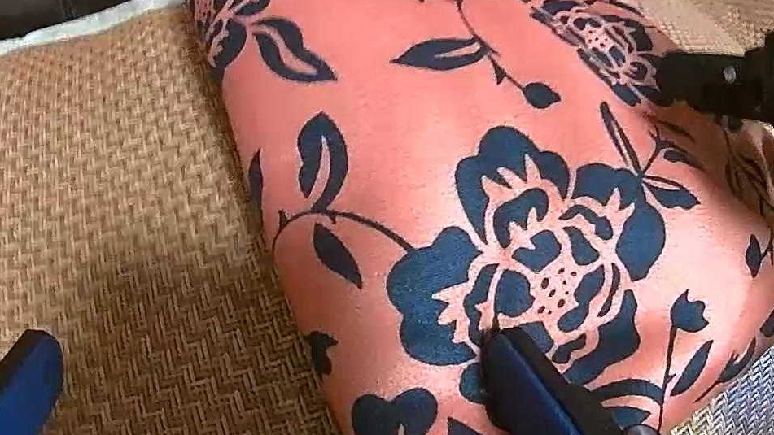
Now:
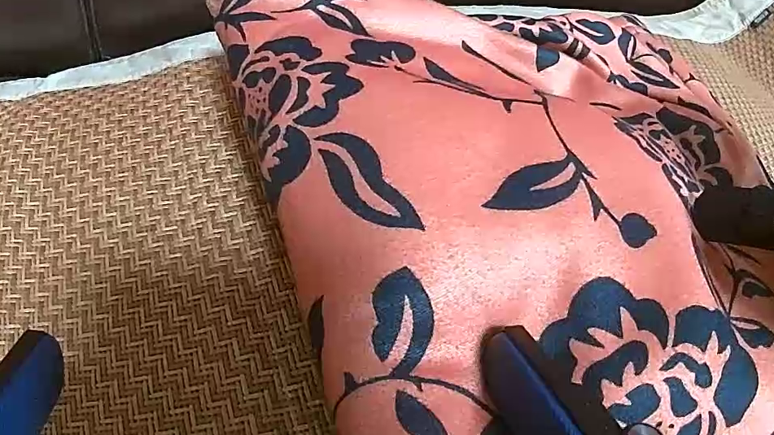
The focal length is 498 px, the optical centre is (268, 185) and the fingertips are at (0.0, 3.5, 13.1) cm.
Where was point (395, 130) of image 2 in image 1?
[317, 12]
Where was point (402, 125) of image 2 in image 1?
[323, 8]
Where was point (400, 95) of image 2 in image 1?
out of view
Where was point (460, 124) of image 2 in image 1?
[375, 7]
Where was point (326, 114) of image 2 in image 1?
[260, 5]
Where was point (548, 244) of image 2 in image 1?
[450, 97]
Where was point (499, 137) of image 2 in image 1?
[410, 18]
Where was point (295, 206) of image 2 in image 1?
[235, 81]
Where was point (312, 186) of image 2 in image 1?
[247, 62]
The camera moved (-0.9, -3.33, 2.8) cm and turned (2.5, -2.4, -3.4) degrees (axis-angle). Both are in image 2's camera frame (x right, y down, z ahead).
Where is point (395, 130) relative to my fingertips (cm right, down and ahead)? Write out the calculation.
Same point in image 1: (317, 12)
Lens distortion: too large to triangulate
Depth by eye ~ 13.8 cm
Right of the camera = (x - centre x) * depth / focal length = (395 - 268) * 13.8 / 498 = 3.5 cm
Down from the camera = (y - centre y) * depth / focal length = (130 - 185) * 13.8 / 498 = -1.5 cm
From the fingertips = (right, down, depth) - fingertips = (3.5, -1.5, 13.8) - (0.0, 3.5, 13.1) = (3.5, -5.0, 0.7) cm
Would closing now pinch that exact spot? no
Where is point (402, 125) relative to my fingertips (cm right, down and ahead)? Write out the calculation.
Same point in image 1: (323, 8)
Lens distortion: too large to triangulate
Depth by eye ~ 13.9 cm
Right of the camera = (x - centre x) * depth / focal length = (402 - 268) * 13.9 / 498 = 3.7 cm
Down from the camera = (y - centre y) * depth / focal length = (125 - 185) * 13.9 / 498 = -1.7 cm
From the fingertips = (right, down, depth) - fingertips = (3.7, -1.7, 13.9) - (0.0, 3.5, 13.1) = (3.7, -5.2, 0.8) cm
Would closing now pinch that exact spot? no
